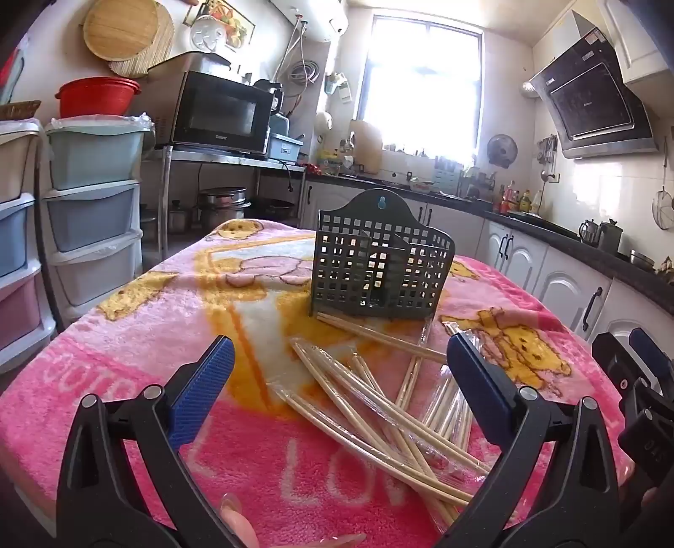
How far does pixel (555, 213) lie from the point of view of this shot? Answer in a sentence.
Pixel (555, 213) sits 132.0 cm from the camera.
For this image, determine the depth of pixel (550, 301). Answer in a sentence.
Measured from the camera, pixel (550, 301) is 66.9 cm away.
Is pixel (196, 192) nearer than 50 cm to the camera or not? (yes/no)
No
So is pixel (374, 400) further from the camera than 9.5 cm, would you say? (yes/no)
Yes
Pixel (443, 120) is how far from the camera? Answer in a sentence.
From the viewpoint of this photo, pixel (443, 120) is 192.0 cm away.
